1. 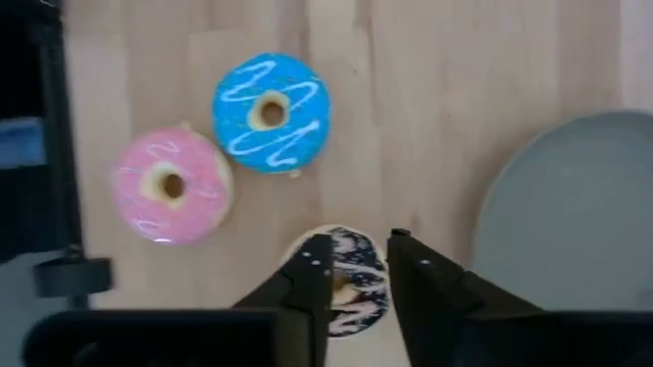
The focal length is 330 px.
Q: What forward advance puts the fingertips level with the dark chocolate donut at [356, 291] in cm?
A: 10
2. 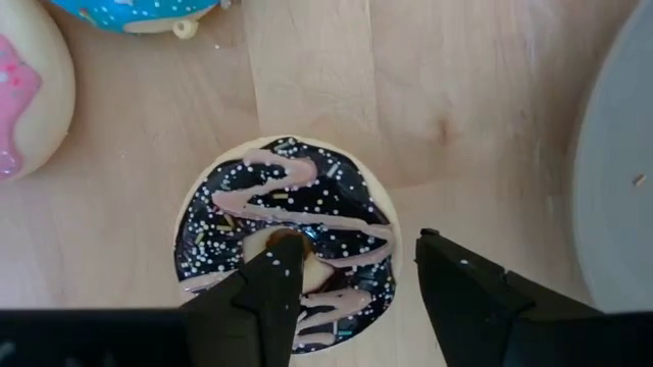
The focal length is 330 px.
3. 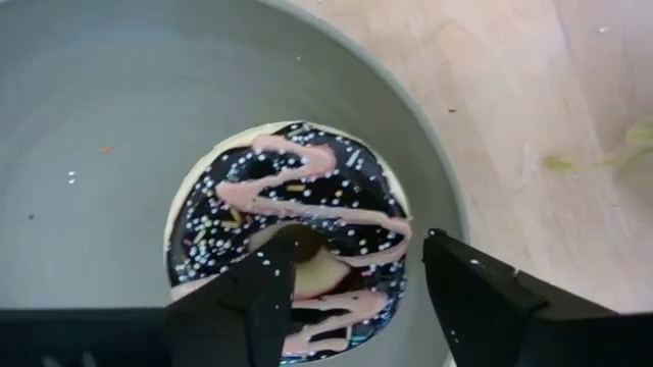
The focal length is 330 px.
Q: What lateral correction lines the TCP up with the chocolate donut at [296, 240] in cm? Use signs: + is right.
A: -2
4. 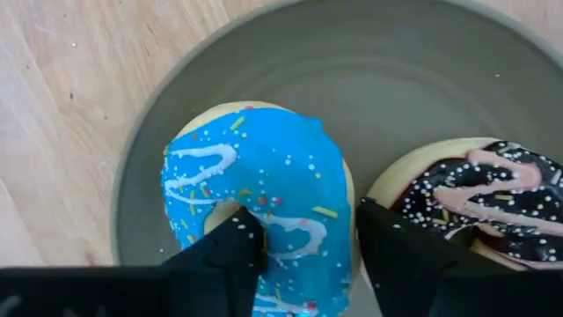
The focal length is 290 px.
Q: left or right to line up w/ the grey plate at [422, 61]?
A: right
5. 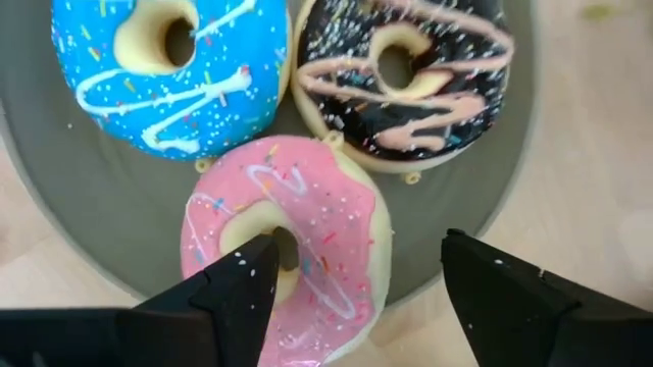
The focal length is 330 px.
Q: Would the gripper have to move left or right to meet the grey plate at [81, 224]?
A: left
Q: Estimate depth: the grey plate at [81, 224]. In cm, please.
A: 13
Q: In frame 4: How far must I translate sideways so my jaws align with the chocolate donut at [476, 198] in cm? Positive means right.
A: 5
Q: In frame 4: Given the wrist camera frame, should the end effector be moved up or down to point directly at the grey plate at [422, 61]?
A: up
